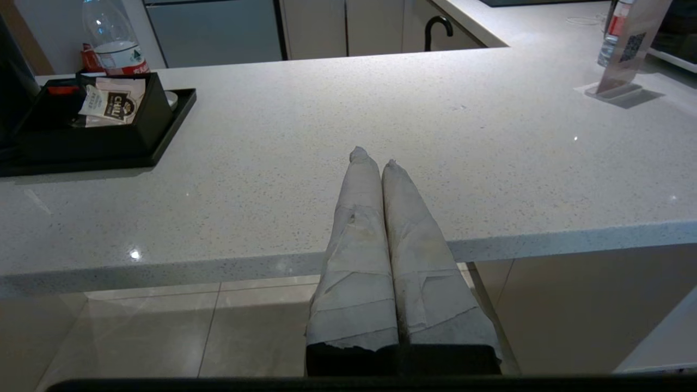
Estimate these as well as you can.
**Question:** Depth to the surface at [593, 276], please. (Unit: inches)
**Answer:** The camera is 29.0 inches from the surface at [593, 276].

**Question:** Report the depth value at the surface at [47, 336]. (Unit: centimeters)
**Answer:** 116.5 centimeters.

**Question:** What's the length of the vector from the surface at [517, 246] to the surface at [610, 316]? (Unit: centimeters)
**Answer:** 51.0 centimeters

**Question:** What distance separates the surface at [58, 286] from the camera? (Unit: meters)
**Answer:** About 0.368 meters.

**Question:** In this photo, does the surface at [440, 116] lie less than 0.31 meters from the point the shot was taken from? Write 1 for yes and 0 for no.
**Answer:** 0

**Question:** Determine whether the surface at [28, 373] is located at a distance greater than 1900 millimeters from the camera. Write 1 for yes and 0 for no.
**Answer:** 0

